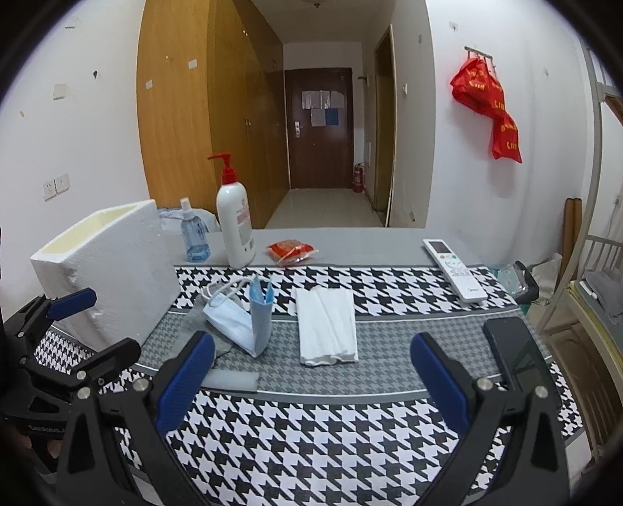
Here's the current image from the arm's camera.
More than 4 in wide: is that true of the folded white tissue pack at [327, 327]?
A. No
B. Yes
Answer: A. No
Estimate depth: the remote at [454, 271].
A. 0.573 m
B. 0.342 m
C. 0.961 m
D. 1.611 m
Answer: B. 0.342 m
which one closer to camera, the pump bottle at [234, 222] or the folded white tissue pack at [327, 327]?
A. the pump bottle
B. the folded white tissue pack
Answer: B. the folded white tissue pack
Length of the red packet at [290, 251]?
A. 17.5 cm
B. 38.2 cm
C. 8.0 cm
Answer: C. 8.0 cm
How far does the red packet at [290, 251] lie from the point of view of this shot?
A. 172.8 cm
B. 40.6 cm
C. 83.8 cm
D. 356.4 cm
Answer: B. 40.6 cm
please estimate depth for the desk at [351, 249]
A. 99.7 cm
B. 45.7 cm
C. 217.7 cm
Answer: B. 45.7 cm
